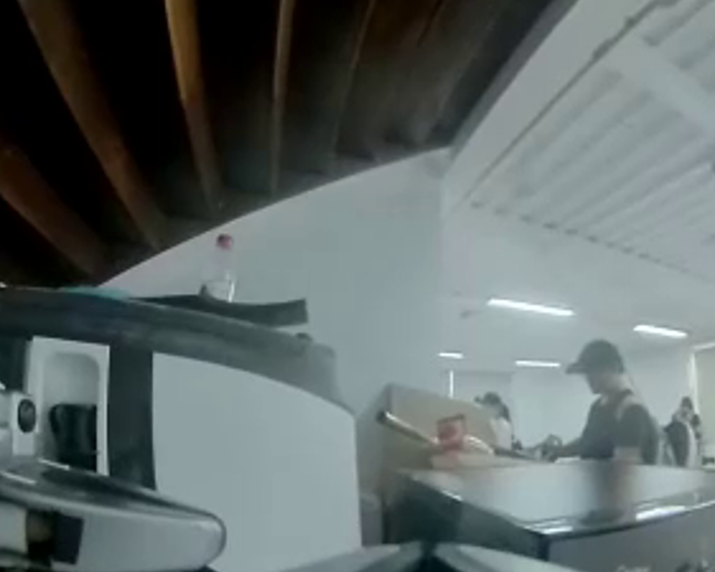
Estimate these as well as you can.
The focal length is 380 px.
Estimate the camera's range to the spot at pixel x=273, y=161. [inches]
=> Around 61.0 inches
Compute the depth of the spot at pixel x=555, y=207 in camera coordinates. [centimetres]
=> Around 269.8 centimetres
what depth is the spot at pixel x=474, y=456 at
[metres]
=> Around 1.026 metres
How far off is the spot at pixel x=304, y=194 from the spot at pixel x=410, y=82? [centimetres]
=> Around 70.2 centimetres
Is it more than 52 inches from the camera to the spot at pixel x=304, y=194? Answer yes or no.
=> Yes
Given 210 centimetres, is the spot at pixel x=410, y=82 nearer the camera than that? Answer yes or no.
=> Yes
